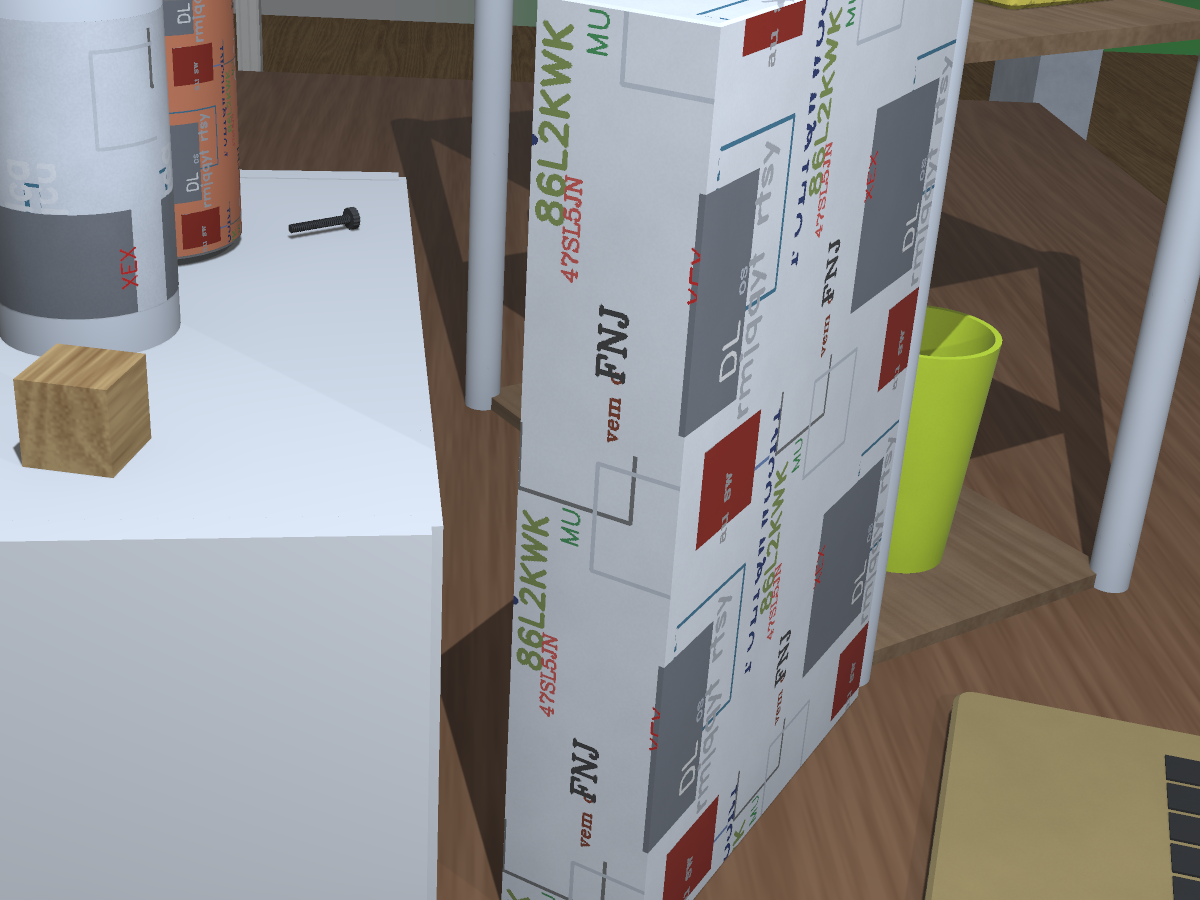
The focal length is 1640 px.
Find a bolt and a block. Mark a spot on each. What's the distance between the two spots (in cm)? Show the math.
Bolt: at (346, 219), depth: about 70.9 cm
Block: at (83, 410), depth: about 48.4 cm
Gap in the image plane: about 9.8 cm
Depth gap = 70.9 - 48.4 = 22.5 cm
Straight-line distance = sqrt(gap in the image plane^2 + depth gap^2) = sqrt(9.8^2 + 22.5^2) = 24.5 cm
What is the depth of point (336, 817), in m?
0.51
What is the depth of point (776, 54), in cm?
44.6
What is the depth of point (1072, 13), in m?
0.67
